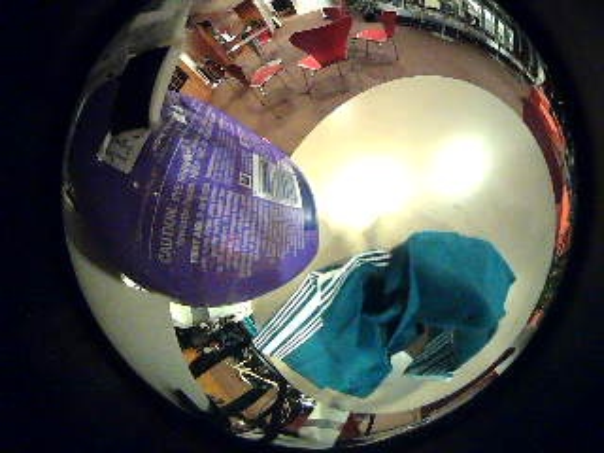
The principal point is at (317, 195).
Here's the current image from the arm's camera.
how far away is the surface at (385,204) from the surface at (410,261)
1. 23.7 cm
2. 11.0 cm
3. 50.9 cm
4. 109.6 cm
2

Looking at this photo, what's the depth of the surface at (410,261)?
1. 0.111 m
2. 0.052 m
1

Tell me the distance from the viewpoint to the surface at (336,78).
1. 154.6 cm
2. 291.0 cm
1

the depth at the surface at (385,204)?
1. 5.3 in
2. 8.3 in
2

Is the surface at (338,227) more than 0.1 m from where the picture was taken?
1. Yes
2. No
1

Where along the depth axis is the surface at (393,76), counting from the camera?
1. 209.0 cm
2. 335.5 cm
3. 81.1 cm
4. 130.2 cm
4

